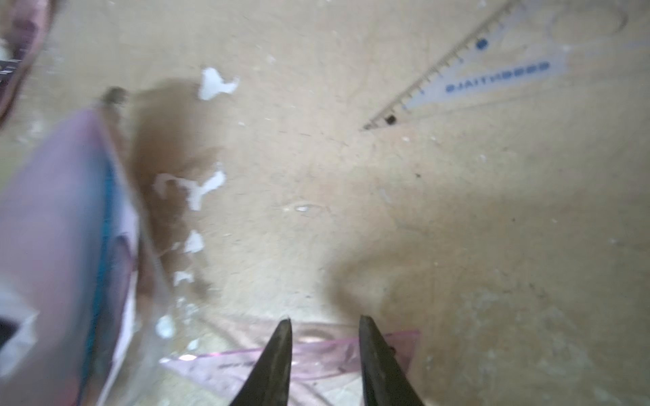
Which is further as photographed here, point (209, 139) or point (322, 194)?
point (209, 139)

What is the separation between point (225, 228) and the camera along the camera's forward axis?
14.0 cm

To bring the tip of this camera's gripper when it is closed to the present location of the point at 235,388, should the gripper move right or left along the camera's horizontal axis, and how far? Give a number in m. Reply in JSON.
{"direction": "left", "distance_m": 0.051}

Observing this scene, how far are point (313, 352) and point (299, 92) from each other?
0.433ft

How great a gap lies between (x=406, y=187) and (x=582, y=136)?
0.07m

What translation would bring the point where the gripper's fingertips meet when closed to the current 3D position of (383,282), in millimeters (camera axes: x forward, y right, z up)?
(14, 28, 15)

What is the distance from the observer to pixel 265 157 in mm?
134

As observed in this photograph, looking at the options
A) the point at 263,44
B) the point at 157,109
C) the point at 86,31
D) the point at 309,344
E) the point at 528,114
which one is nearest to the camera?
the point at 528,114

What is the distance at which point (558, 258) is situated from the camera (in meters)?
0.09

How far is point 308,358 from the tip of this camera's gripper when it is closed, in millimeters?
35

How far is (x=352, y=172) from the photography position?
0.385 feet

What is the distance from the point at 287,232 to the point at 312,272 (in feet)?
0.08

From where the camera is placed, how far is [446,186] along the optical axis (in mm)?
103

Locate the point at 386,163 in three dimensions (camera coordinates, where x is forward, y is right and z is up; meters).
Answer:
(0.112, 0.031, 0.018)

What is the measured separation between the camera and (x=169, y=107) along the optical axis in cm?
16.2

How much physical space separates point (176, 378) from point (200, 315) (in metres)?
0.04

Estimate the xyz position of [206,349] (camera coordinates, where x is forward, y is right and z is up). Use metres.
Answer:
(0.139, -0.071, -0.084)

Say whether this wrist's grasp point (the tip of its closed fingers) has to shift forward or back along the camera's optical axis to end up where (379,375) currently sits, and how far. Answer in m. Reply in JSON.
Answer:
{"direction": "back", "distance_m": 0.029}

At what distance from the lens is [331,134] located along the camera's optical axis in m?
0.12

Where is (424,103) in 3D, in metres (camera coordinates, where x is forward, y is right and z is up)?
(0.109, 0.048, 0.044)

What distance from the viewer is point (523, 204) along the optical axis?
0.09 metres

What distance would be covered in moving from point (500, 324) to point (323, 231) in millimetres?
84

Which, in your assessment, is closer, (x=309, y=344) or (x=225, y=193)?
(x=309, y=344)

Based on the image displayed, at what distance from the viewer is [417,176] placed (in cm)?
10.8

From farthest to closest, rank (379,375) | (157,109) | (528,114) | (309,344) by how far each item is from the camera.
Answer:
(157,109) → (309,344) → (528,114) → (379,375)

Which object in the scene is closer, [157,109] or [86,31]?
[157,109]

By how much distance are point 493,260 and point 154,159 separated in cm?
21.1
